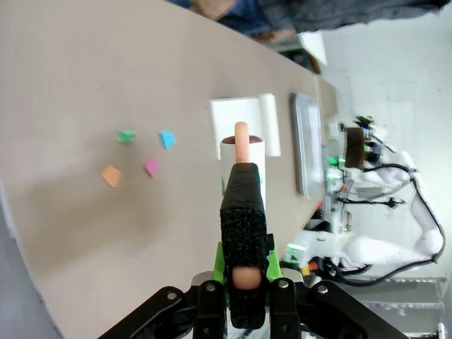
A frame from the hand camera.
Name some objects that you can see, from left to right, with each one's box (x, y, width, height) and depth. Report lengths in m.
1. orange sticky note: [102, 165, 19, 23]; 0.267 m
2. green sticky note: [118, 131, 19, 12]; 0.278 m
3. pink sticky note: [145, 158, 14, 19]; 0.318 m
4. blue sticky note: [160, 131, 17, 19]; 0.342 m
5. white paper towel roll: [259, 94, 21, 63]; 0.426 m
6. metal tray: [292, 93, 31, 105]; 0.947 m

